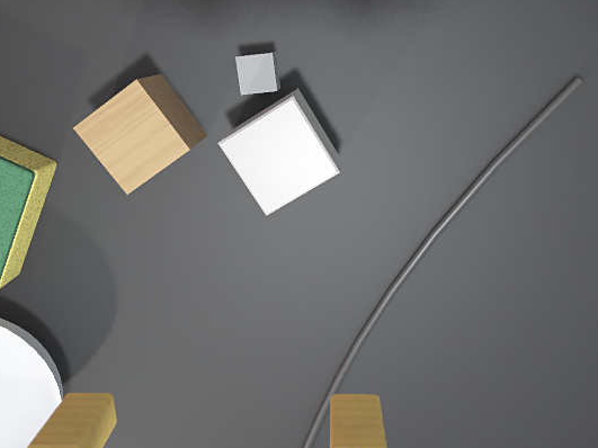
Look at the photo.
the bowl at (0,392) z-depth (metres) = 0.46
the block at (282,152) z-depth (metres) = 0.34
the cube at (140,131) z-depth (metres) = 0.34
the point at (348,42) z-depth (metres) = 0.36
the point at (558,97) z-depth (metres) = 0.36
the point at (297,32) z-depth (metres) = 0.36
